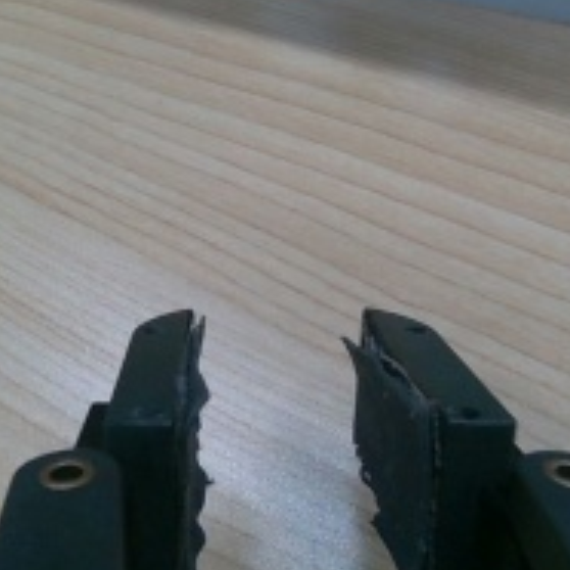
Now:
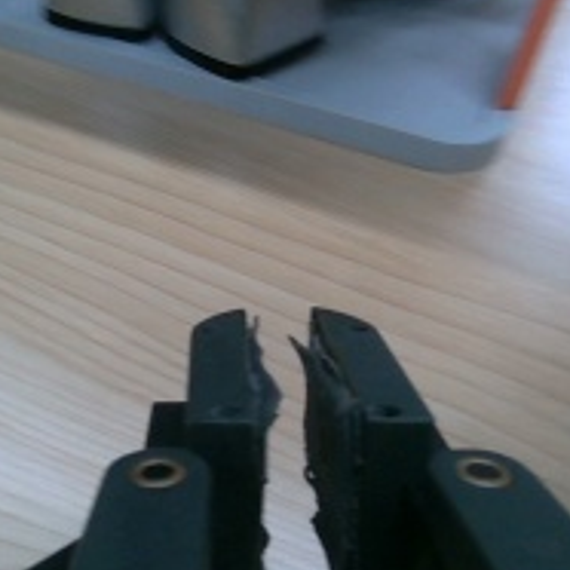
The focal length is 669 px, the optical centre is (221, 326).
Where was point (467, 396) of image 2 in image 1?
out of view
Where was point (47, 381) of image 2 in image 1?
[227, 334]
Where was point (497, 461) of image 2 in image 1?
on the gripper
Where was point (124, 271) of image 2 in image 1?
[319, 198]
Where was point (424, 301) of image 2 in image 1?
out of view
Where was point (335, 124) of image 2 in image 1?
out of view
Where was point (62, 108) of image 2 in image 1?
[237, 9]
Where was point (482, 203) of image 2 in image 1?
out of view
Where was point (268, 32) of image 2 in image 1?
out of view
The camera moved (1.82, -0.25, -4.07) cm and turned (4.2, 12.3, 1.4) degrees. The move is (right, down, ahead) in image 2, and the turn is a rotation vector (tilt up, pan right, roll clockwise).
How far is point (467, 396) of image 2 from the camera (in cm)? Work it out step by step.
Same point in image 1: out of view, so can't triangulate
Depth by eye ≈ 17.8 cm
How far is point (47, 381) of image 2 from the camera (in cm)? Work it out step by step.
Same point in image 1: (227, 334)
Lens distortion: small
Without the rotation = (227, 334) rotated by (-4.2, -12.3, -1.4) degrees = (82, 386)
Disparity in x = 82 - 47 = 35 px
Pixels from centre = 82 - 221 = -139 px
Depth = (focal length · move right - pixels from centre · move ahead) / disparity = (669 · 1.82 - (-139) · (-4.07)) / 35 = (1217.58 - 565.73) / 35 = 651.85 / 35 = 18.6 cm
